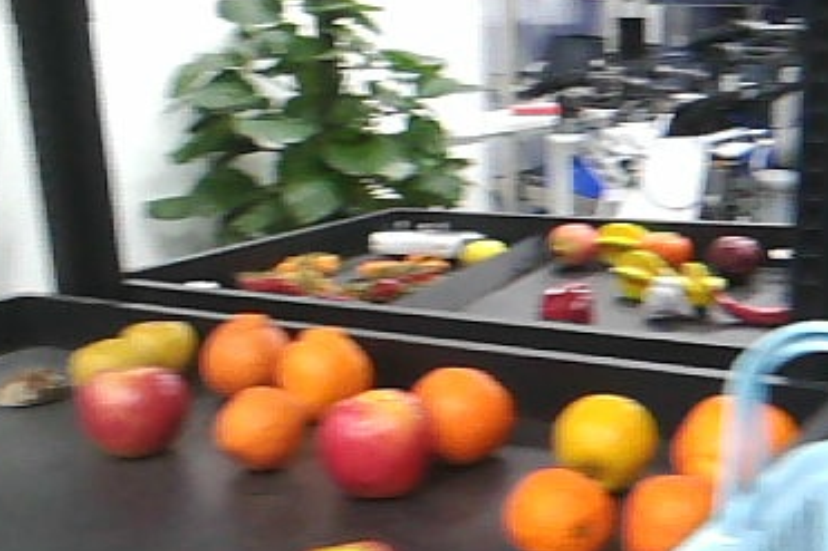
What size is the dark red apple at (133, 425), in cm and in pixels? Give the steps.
Actual size ≈ 8.3 cm
Edge pixels: (133, 369), (133, 456)
Size in the image = 456 − 369 = 87 px
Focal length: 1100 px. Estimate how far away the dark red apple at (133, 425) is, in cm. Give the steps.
Distance from the camera = focal length × actual size ÷ size in the image = 1100 × 8.3 ÷ 87 = 104.9 cm
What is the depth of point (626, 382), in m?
1.077
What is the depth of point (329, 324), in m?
1.389
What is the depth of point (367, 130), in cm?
288.7
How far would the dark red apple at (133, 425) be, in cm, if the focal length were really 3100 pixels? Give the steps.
Distance from the camera = focal length × actual size ÷ size in the image = 3100 × 8.3 ÷ 87 = 295.7 cm
